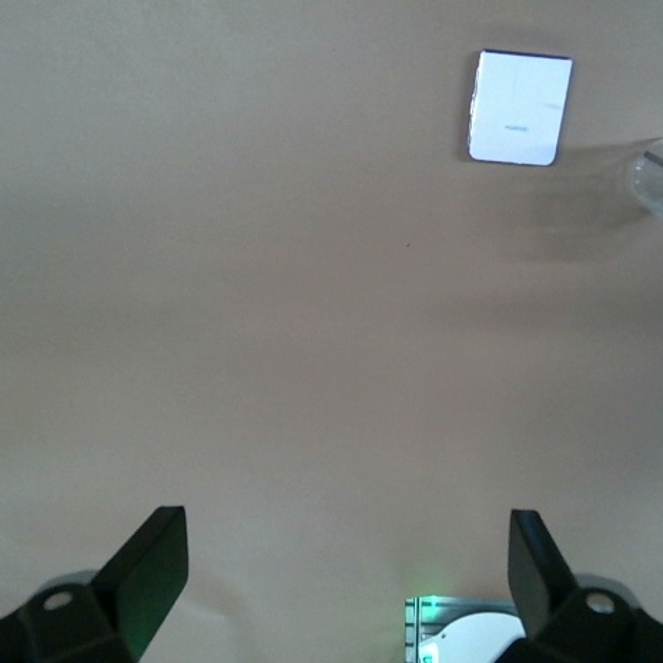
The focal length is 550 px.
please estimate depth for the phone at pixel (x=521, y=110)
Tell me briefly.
The camera sees the phone at pixel (x=521, y=110) at a depth of 46.1 centimetres.

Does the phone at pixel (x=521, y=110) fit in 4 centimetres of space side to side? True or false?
False.

